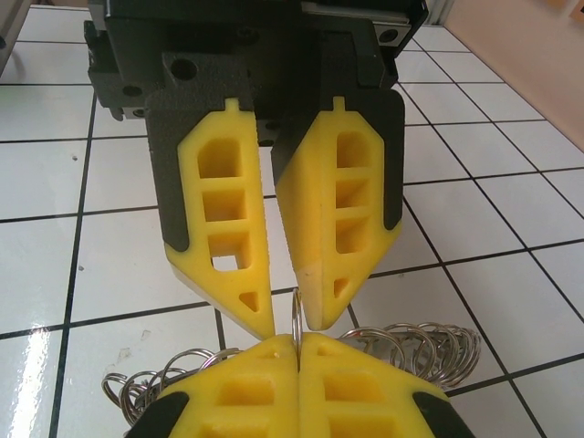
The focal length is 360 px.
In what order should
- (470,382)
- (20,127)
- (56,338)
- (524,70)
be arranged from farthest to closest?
(524,70) > (20,127) > (470,382) > (56,338)

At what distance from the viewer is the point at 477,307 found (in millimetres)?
299

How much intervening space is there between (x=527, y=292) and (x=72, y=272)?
376mm

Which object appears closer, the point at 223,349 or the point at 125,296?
the point at 223,349

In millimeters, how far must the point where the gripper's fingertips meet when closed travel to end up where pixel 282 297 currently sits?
187

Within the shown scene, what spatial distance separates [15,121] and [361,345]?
38.9cm

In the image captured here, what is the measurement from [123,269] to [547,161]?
49.9 cm

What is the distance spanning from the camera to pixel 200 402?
0.200 feet

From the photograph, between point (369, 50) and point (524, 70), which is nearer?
point (369, 50)

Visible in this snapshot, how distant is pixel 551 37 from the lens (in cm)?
54.2

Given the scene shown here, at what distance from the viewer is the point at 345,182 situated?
0.337 feet

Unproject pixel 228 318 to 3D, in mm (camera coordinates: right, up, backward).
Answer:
(-46, -70, -261)

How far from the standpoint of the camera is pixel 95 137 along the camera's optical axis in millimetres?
359

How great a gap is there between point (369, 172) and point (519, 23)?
0.677 m

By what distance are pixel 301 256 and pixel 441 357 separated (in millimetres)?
181

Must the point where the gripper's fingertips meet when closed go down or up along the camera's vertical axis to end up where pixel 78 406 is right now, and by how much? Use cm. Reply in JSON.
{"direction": "down", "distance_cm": 7.5}

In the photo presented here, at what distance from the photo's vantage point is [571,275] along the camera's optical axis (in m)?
0.336

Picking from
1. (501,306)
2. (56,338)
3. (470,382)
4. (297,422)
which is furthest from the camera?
(501,306)

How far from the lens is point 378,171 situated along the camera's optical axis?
10.4 centimetres

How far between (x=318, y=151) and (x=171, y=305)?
0.202 metres

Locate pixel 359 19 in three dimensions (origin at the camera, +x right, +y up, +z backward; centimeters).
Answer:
(2.0, 5.9, -10.4)

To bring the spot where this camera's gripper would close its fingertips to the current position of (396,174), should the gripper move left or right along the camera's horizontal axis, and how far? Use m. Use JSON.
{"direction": "right", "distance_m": 0.029}

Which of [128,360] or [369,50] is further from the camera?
[128,360]

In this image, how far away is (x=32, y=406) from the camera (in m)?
0.209

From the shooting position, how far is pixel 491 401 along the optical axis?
9.88 inches

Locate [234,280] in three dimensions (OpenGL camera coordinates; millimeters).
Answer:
(-15, -15, -94)

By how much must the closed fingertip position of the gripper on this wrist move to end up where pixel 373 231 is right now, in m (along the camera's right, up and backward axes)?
(0.022, 0.032, -0.012)
